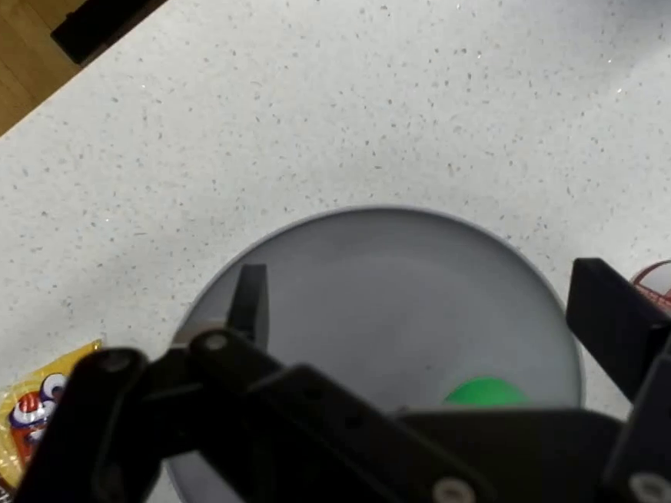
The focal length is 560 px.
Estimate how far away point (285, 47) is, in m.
0.315
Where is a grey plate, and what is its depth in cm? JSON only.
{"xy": [370, 296], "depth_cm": 34.4}
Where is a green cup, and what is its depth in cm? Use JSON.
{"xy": [487, 393], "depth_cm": 35.6}
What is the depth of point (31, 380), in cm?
34.1
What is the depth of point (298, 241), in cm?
32.9
